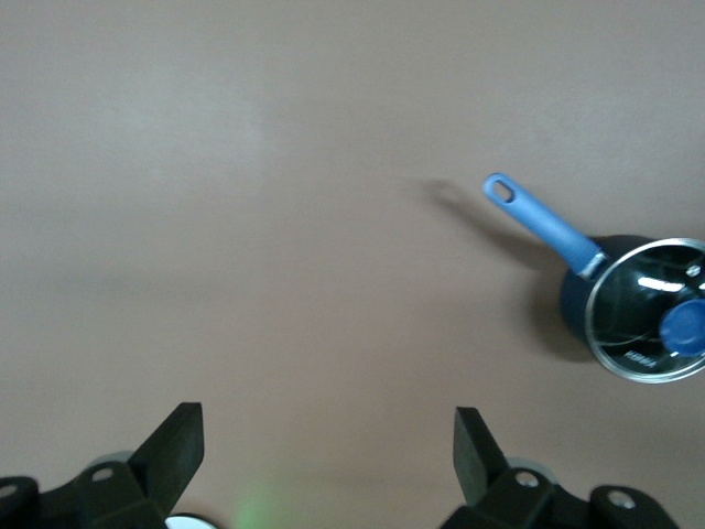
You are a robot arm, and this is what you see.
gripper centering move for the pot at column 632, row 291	32.0 cm right, 1.0 cm up
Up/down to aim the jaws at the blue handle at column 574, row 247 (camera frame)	Up
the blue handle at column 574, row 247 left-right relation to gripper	Right
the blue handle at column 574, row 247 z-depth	46.2 cm
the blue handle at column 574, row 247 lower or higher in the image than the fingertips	Higher
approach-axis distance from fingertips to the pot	31.3 cm
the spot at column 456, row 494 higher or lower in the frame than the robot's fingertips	Lower
